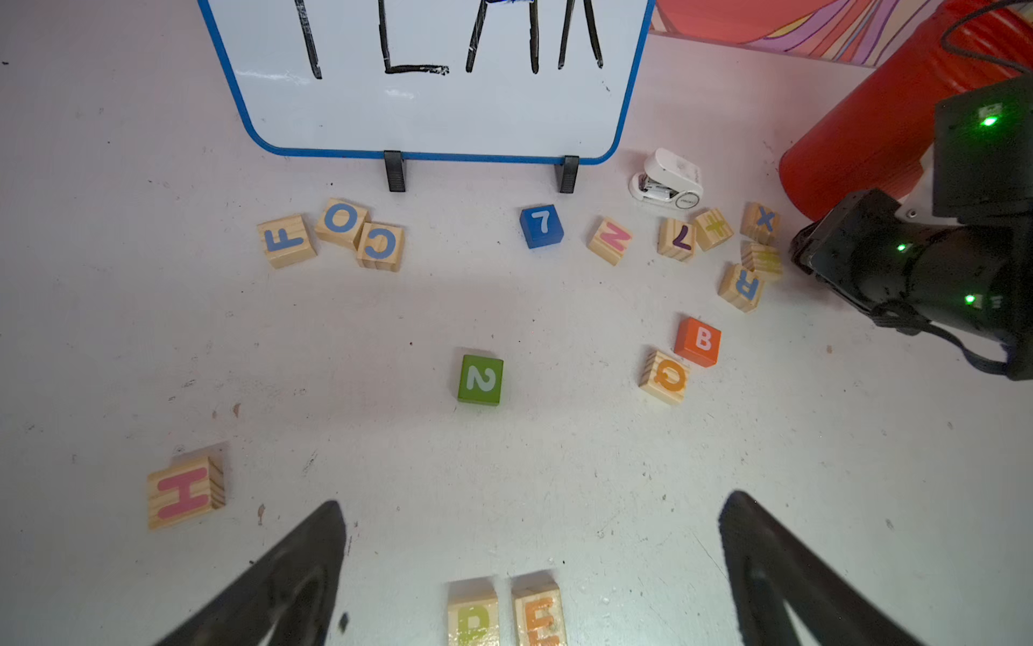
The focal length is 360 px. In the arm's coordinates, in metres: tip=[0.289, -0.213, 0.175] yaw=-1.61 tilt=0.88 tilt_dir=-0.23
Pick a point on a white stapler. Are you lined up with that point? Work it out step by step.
White stapler: at (667, 178)
Going straight down, the gripper lands at: (464, 495)
Error right in the image: about 0.168 m
Error up in the image: about 0.244 m
Image right, in the arm's axes = (cos(yaw), sin(yaw)) = (cos(-1.61), sin(-1.61)) = (-0.039, -0.999)
Image up, in the arm's axes = (-sin(yaw), cos(yaw)) = (0.999, -0.039)
Move = error right * image right + error up * image up = 0.168 * (-0.039, -0.999) + 0.244 * (0.999, -0.039) = (0.237, -0.177) m
New position = tip + move = (0.289, -0.213) + (0.237, -0.177) = (0.526, -0.390) m
Length of the move = sqrt(0.237^2 + (-0.177)^2) = 0.296 m
Lined up (within 0.02 m)? 0.296 >= 0.02, so no
